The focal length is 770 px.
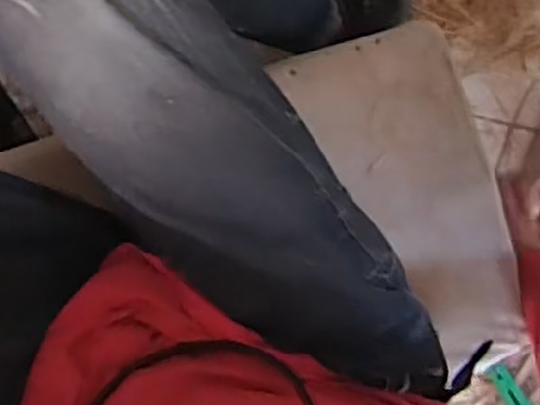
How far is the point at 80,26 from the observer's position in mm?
419

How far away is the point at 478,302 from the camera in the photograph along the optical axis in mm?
722

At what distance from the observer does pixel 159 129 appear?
45.6 centimetres

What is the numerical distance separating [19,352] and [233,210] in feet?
0.617

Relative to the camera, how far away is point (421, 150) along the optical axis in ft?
2.253

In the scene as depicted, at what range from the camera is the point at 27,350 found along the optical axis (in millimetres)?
548

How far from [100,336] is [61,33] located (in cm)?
20.4

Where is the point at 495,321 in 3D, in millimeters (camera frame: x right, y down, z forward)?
(212, 111, 732)

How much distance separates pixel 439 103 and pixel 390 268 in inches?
8.02

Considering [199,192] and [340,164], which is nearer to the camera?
[199,192]

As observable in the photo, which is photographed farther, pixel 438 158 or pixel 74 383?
pixel 438 158

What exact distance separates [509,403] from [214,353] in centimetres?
55.0

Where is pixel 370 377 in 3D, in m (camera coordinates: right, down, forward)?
(0.068, 0.118, 0.530)

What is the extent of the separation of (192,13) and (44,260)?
0.211 metres

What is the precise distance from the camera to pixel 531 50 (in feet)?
2.885

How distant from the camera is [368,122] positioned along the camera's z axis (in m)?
0.669

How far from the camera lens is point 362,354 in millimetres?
523

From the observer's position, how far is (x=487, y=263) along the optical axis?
2.374ft

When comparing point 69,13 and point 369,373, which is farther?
point 369,373

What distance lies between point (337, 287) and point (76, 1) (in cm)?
23.8

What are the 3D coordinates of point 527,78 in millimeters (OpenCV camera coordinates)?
(302, -145, 891)

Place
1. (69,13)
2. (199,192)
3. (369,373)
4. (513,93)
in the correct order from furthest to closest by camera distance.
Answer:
(513,93) → (369,373) → (199,192) → (69,13)

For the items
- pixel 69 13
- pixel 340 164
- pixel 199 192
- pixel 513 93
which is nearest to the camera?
pixel 69 13
